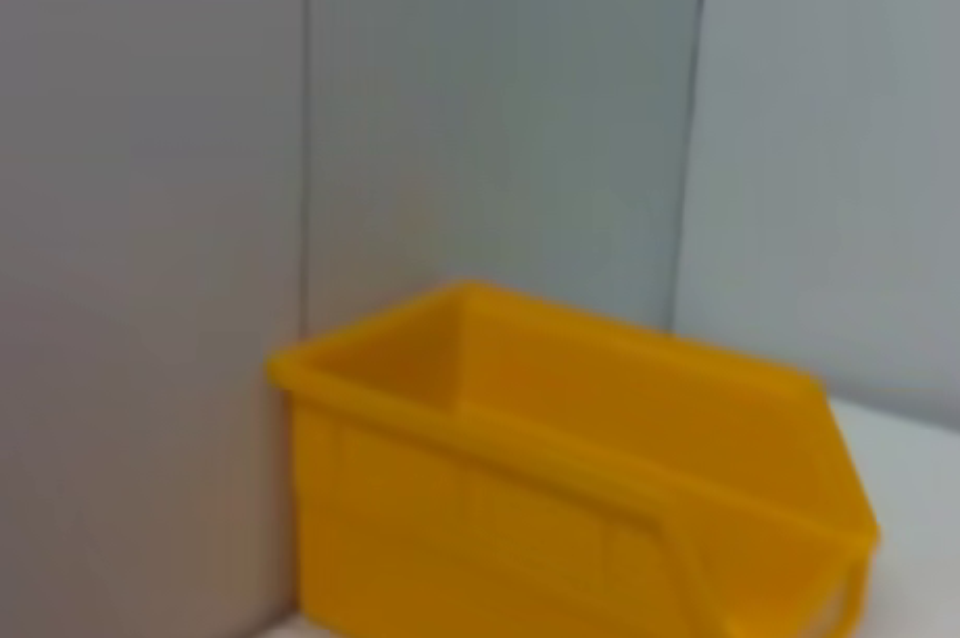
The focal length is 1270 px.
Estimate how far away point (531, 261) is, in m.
0.700
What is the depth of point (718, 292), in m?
0.883
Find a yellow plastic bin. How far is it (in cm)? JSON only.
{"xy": [560, 503], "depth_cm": 44.7}
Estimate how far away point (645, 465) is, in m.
0.570
